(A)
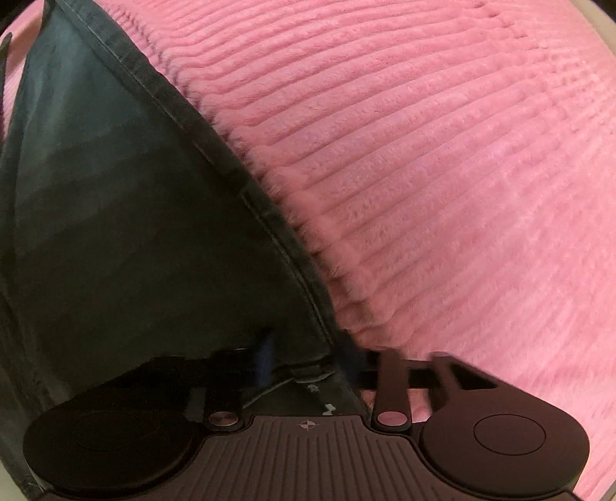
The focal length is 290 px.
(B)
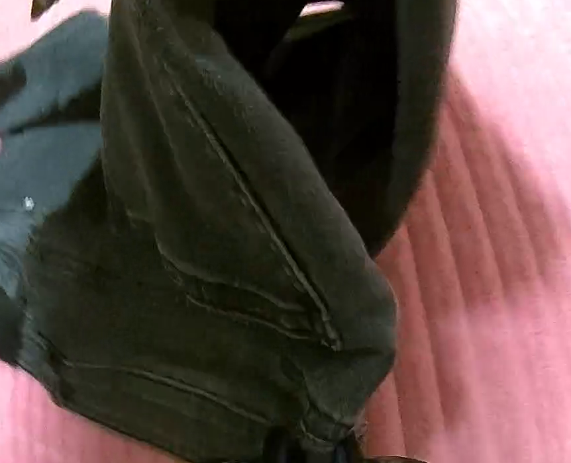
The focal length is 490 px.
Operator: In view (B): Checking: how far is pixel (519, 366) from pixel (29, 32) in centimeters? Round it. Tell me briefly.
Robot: 52 cm or so.
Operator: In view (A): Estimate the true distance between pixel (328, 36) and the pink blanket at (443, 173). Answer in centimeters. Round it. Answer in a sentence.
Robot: My estimate is 12 cm.
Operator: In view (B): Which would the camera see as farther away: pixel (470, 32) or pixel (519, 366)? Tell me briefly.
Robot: Pixel (470, 32).
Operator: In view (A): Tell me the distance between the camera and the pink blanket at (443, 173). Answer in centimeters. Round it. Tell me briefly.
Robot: 15 cm.
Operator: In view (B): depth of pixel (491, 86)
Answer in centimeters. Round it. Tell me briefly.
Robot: Depth: 18 cm.
